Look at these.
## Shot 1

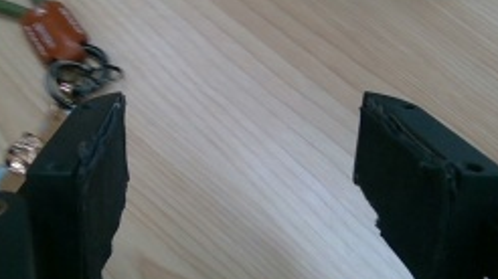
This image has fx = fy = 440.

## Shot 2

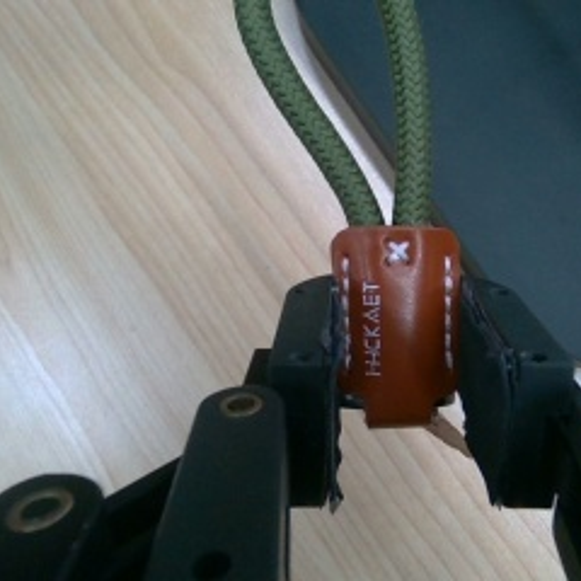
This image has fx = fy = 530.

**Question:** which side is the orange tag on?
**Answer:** right

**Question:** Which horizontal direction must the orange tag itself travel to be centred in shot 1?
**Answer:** right

